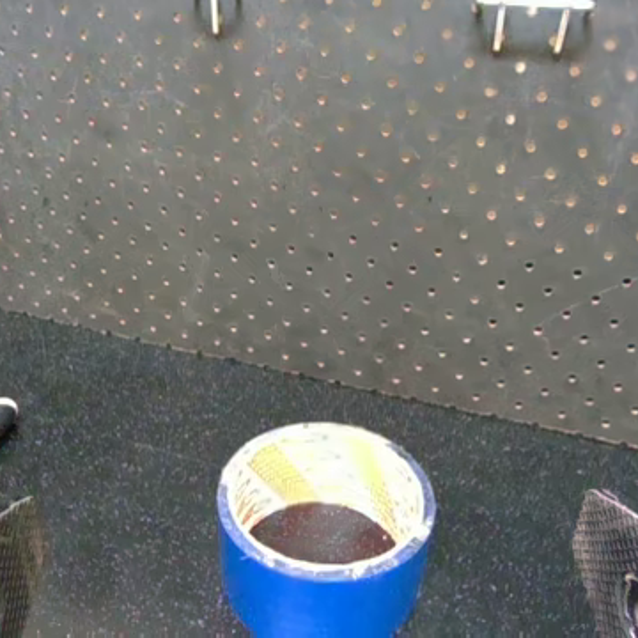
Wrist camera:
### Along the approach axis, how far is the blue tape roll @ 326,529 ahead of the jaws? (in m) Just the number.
0.135

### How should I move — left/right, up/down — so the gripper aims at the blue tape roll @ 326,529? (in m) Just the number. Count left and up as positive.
(-0.005, -0.155)

